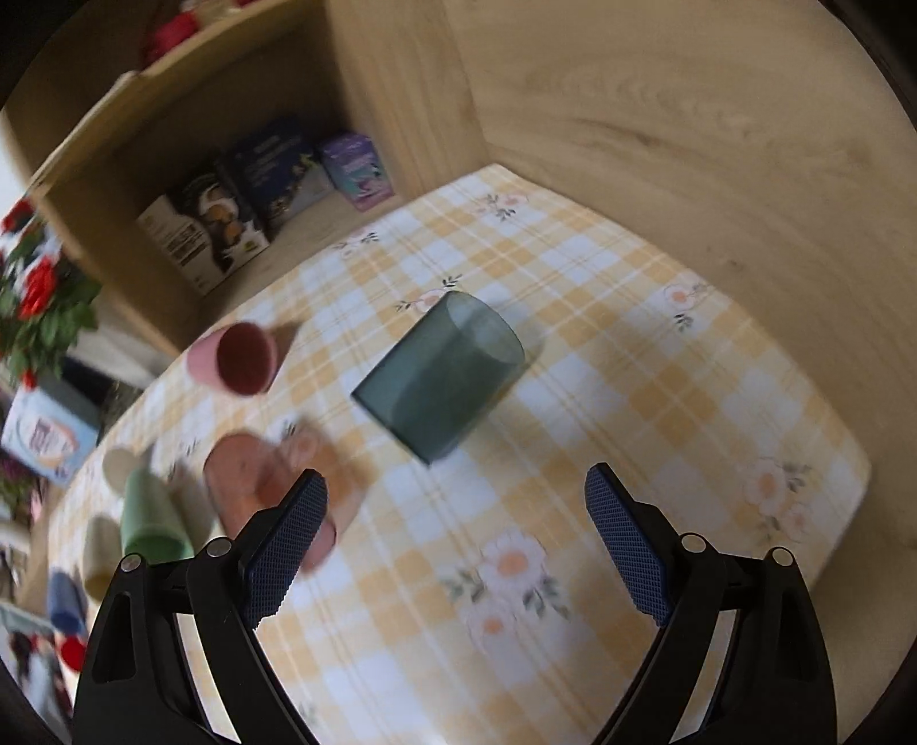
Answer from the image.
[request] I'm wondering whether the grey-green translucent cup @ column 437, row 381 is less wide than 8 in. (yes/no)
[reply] yes
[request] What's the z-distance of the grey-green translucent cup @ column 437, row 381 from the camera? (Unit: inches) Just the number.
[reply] 7.8
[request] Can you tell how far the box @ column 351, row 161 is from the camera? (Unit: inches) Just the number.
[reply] 17.6
